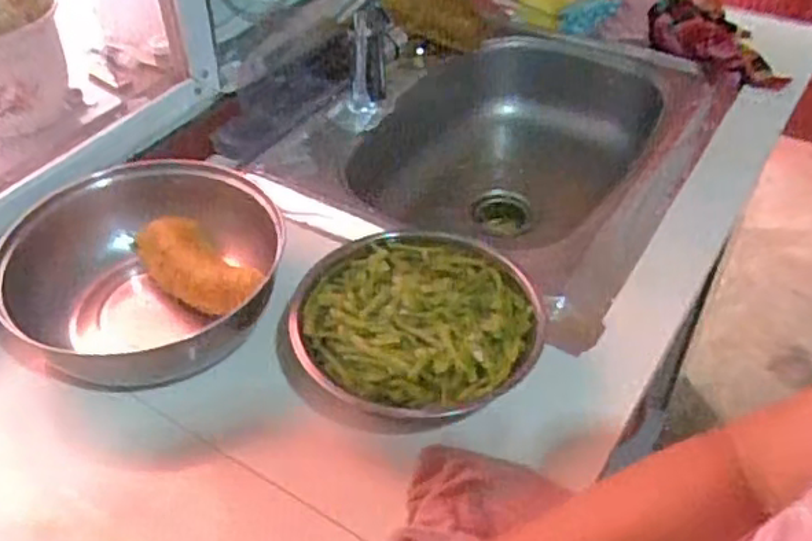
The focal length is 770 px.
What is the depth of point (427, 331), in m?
0.678
